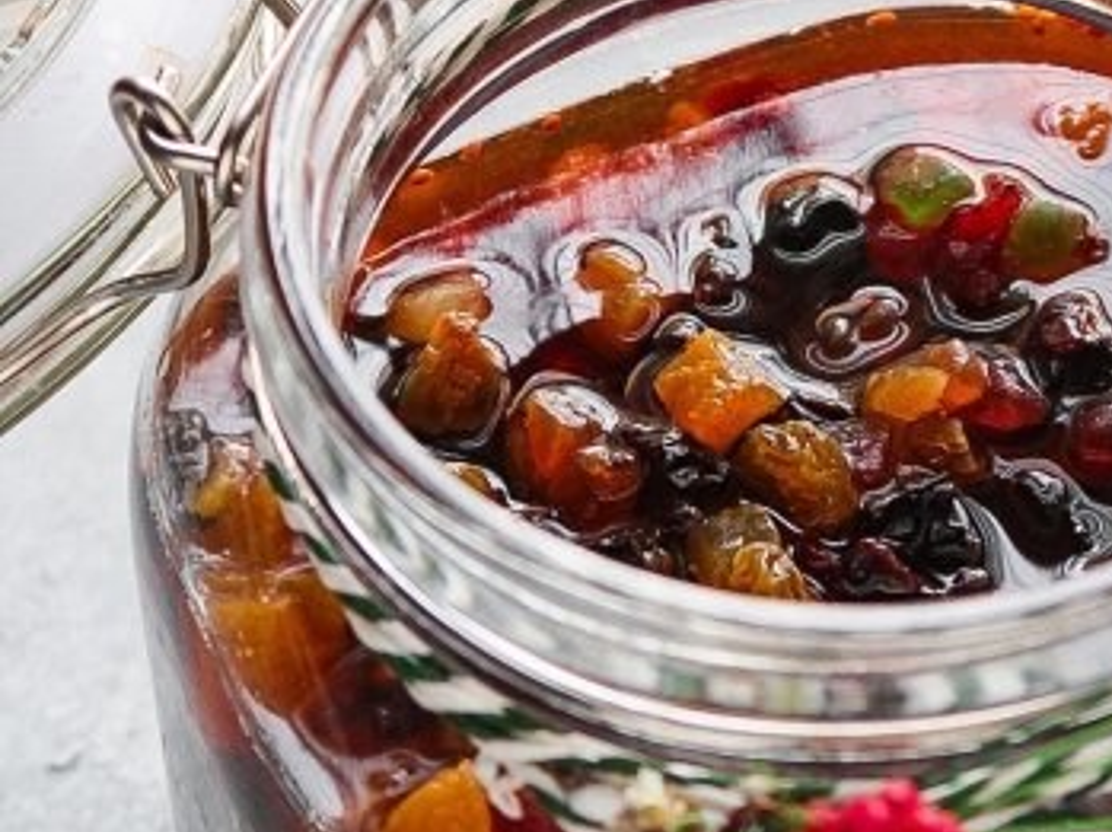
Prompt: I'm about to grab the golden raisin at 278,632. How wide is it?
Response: Roughly 1.2 centimeters.

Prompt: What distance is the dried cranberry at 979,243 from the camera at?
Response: Roughly 44.4 centimeters.

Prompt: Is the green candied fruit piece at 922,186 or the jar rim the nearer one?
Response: The jar rim.

